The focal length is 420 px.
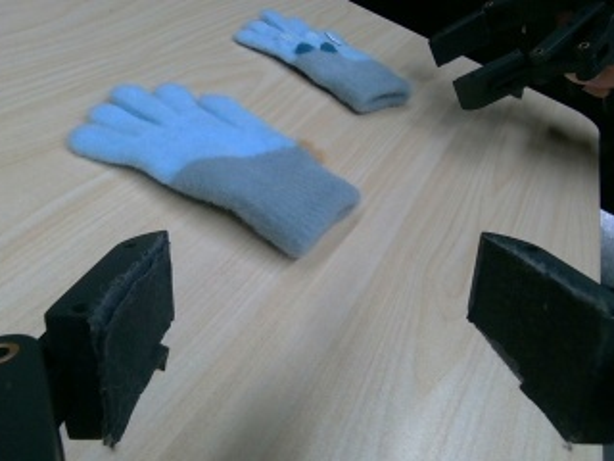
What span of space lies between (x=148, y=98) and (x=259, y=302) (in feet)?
0.417

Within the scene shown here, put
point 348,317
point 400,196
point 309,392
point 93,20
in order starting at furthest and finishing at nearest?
point 93,20
point 400,196
point 348,317
point 309,392

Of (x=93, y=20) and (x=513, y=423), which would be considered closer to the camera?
(x=513, y=423)

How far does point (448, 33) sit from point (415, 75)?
43mm

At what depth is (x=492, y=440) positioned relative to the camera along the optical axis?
0.150 metres

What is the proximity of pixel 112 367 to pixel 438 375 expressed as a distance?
130mm

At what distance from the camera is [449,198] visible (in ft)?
0.791

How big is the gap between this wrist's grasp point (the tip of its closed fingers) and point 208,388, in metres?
0.060

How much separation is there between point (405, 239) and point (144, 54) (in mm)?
195

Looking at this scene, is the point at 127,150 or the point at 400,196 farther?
the point at 400,196

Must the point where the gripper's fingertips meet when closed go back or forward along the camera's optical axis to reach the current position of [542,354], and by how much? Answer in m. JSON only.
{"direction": "back", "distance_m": 0.037}

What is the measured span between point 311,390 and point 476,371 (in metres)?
0.070

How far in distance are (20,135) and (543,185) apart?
0.304m

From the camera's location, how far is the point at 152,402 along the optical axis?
0.126 metres

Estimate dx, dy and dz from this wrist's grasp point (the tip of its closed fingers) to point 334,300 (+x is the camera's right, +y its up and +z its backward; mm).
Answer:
(7, -21, -57)

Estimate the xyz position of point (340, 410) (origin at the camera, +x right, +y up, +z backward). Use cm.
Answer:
(1.1, -6.1, -14.1)

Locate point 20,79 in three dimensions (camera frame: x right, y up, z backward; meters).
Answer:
(-0.149, 0.078, -0.208)

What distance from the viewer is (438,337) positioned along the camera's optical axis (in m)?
0.173

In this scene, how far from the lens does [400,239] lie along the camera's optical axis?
0.207 m

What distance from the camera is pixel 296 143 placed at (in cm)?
21.6

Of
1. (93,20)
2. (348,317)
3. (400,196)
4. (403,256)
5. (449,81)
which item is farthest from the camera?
(449,81)

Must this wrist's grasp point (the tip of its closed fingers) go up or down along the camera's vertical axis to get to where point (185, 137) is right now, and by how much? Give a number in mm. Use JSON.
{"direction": "up", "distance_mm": 52}

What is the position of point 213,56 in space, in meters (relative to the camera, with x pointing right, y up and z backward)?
(-0.063, 0.117, -0.277)

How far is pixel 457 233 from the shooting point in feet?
0.730

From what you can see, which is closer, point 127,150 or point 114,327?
point 114,327

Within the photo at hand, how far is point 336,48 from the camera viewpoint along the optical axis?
1.012ft

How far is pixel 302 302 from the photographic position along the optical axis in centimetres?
16.6
